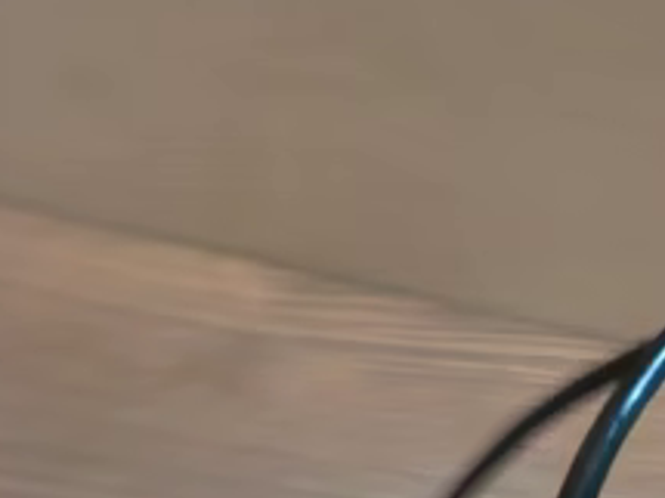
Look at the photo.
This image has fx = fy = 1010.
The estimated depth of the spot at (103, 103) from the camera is 48 cm.
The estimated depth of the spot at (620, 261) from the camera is 49 cm.
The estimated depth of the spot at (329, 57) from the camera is 44 cm.
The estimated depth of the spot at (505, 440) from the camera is 45 cm.
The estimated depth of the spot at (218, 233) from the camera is 52 cm.
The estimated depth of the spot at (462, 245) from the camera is 50 cm.
